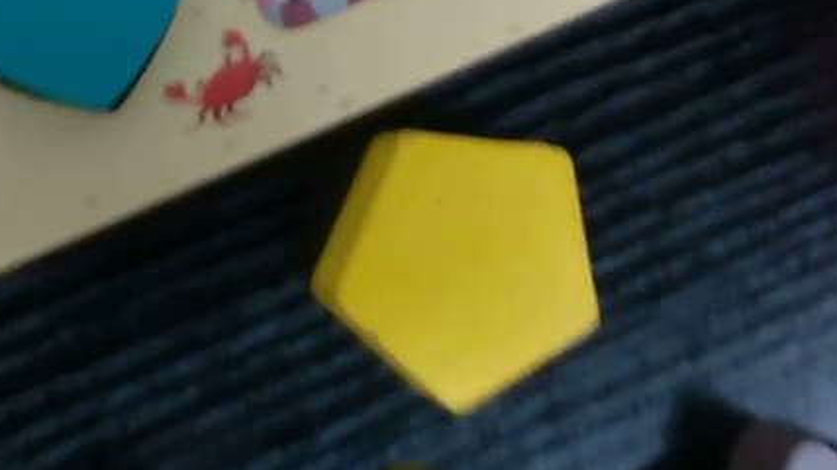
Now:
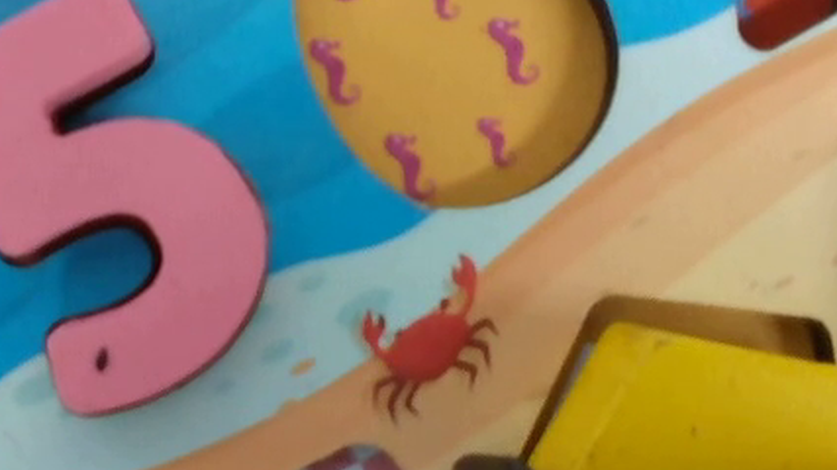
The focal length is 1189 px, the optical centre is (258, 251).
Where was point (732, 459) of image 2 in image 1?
out of view
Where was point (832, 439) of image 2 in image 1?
out of view
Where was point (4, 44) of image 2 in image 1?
out of view
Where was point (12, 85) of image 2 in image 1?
out of view
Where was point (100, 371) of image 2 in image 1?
out of view
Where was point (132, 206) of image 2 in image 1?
out of view
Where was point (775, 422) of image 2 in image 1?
out of view
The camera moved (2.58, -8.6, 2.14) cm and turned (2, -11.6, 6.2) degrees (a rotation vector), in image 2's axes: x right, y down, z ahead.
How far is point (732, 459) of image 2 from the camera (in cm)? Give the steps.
Match in image 1: out of view, so can't triangulate
Depth by eye ≈ 10.8 cm
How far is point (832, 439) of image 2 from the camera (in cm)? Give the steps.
Match in image 1: out of view, so can't triangulate
Depth by eye ≈ 10.6 cm
